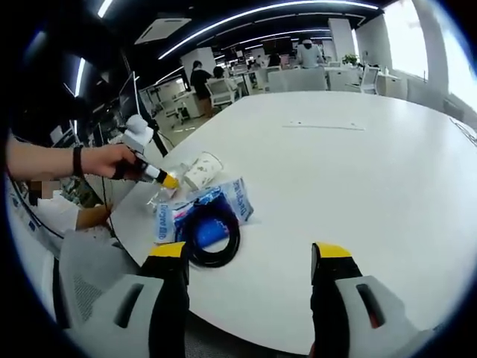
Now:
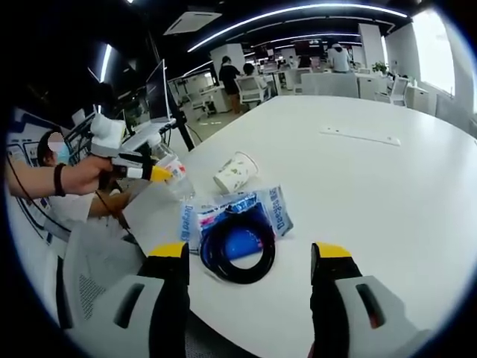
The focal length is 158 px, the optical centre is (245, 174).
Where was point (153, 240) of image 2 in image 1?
[136, 240]
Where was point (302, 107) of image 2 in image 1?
[268, 105]
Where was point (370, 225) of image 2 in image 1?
[332, 204]
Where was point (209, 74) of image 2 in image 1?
[180, 80]
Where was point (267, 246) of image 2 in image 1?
[233, 231]
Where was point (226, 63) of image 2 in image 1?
[197, 68]
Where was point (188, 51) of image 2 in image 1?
[159, 58]
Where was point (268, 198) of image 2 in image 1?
[232, 189]
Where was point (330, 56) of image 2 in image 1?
[299, 52]
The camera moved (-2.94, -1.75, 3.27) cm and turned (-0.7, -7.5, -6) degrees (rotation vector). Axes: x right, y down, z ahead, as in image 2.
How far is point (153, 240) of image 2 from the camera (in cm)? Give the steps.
Same point in image 1: (136, 240)
Lens distortion: too large to triangulate
Estimated depth ≈ 28.3 cm
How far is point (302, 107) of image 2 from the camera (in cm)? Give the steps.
Same point in image 1: (268, 105)
Lens distortion: too large to triangulate
Estimated depth ≈ 71.9 cm
